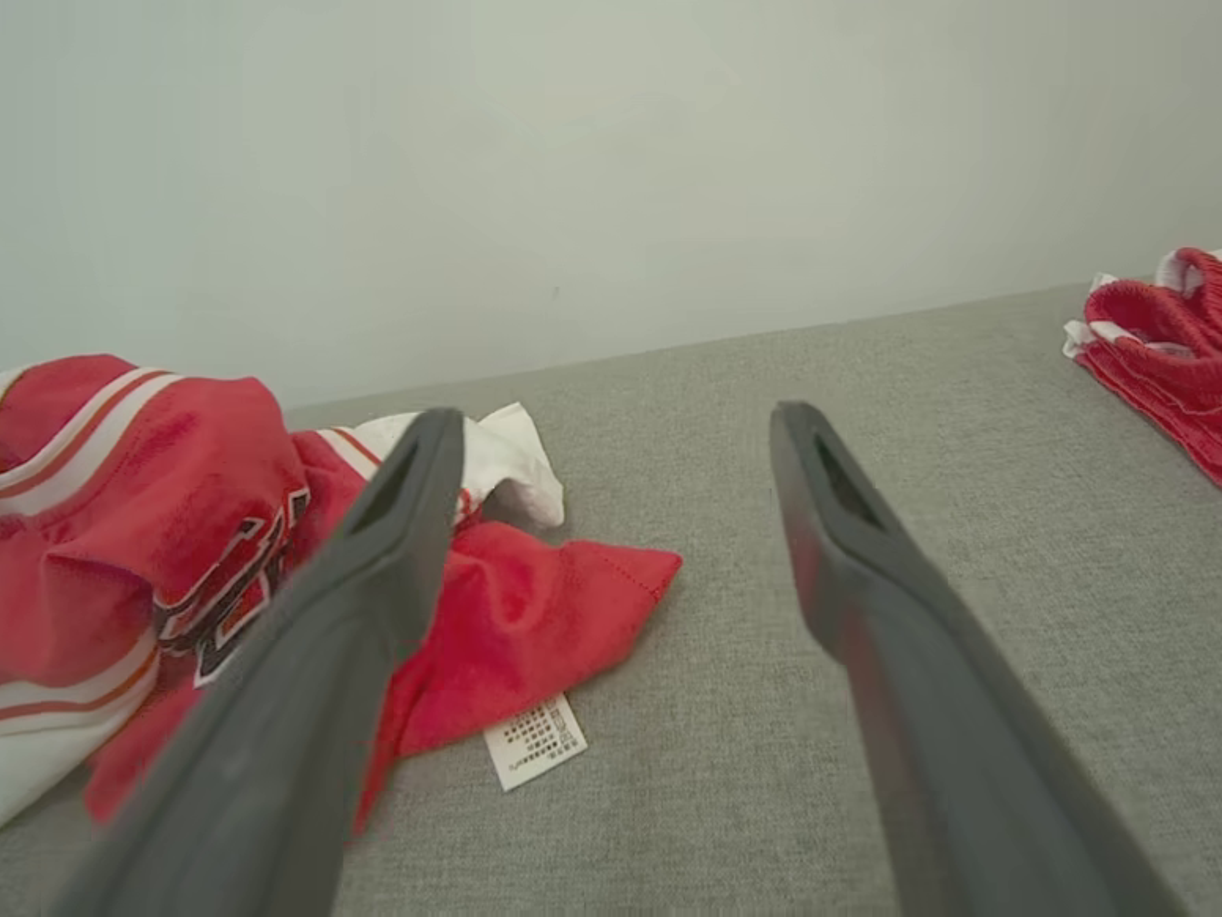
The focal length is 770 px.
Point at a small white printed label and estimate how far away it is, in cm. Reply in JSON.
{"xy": [537, 738], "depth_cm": 22.5}
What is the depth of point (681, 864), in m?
0.190
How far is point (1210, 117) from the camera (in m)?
0.528
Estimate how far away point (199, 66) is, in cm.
56.3
